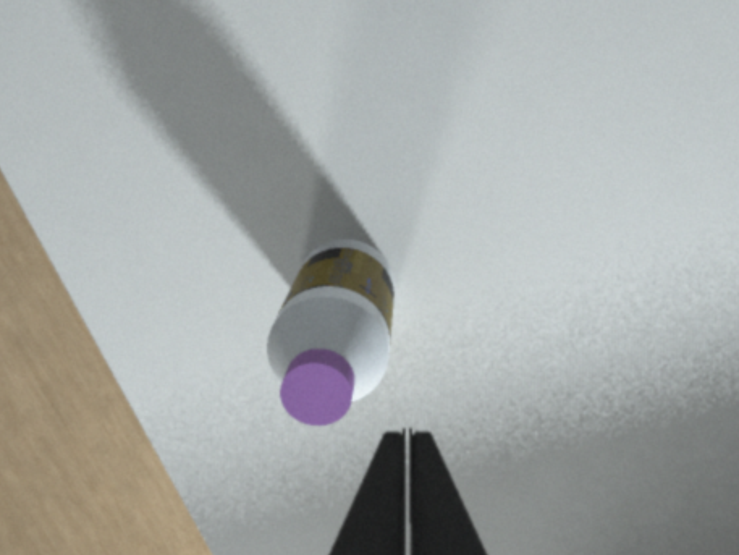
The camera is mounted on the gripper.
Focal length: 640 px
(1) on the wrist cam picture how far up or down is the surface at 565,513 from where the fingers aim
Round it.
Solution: Looks like 24 centimeters down.
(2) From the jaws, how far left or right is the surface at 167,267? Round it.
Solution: That's 14 centimeters to the left.
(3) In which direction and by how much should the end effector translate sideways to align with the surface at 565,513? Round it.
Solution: Just about 11 centimeters to the right.
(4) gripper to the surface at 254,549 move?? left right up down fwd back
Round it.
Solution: 11 centimeters to the left, 27 centimeters down and 23 centimeters forward from the fingertips.
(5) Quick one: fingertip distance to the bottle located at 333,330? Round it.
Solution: Estimated at 15 centimeters.
